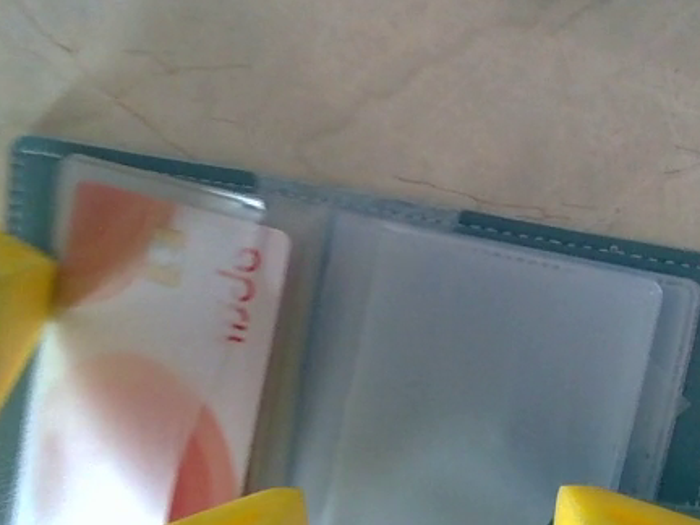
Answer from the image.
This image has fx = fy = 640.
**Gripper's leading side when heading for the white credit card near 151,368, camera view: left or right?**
Left

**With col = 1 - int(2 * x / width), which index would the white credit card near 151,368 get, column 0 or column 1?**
Column 1

